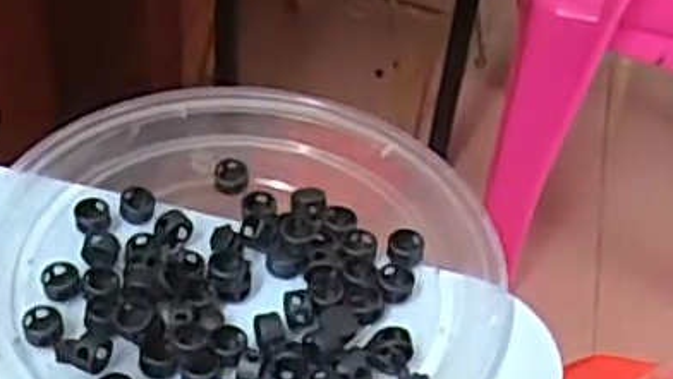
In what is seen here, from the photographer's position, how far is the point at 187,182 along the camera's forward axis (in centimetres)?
50.2

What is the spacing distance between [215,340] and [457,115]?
1522 millimetres

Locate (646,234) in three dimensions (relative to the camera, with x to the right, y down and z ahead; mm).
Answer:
(484, 73, 1634)

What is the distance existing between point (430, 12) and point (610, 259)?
56.5 cm

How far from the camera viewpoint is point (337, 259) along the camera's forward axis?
0.46 meters

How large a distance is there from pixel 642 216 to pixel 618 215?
3.7 cm

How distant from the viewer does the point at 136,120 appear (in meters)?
0.51

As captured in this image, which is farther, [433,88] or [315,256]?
[433,88]

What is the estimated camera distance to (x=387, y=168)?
20.24 inches

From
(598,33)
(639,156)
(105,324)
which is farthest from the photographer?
(639,156)

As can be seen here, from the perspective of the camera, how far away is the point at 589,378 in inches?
29.62

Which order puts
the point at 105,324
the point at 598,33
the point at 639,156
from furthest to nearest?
1. the point at 639,156
2. the point at 598,33
3. the point at 105,324

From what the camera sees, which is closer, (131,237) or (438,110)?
(131,237)

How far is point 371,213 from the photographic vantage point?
0.52 m

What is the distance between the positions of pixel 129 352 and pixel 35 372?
0.04m

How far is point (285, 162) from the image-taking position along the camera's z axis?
521 millimetres

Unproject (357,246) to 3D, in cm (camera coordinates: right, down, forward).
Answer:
(0.9, 2.7, 47.0)

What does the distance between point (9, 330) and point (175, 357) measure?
0.08 m

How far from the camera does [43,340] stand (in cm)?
41.4

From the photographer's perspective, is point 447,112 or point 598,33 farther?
point 447,112

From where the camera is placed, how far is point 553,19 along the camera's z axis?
128.2 cm

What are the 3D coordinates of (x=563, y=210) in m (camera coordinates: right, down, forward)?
(0.357, 0.035, 1.637)

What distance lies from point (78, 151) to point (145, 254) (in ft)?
0.29
